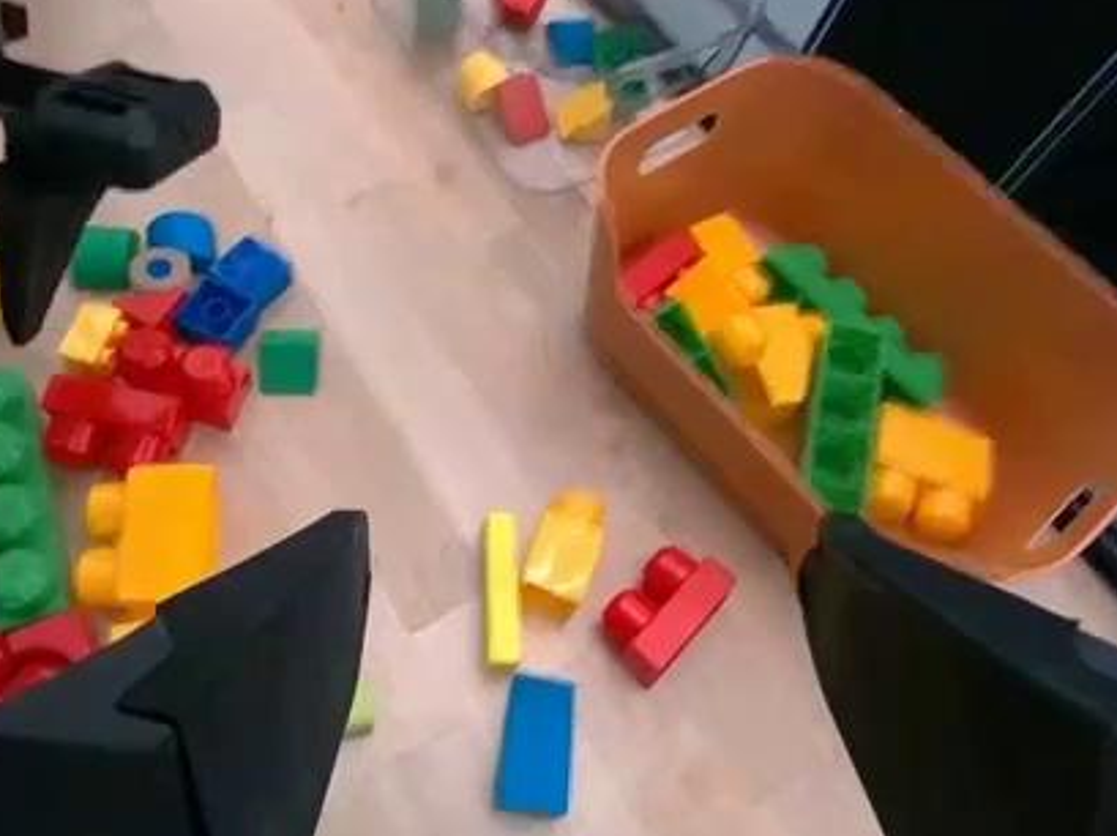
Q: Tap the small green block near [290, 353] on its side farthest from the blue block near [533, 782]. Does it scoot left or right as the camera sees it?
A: right
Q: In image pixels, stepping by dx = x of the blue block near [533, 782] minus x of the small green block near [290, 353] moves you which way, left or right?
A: right
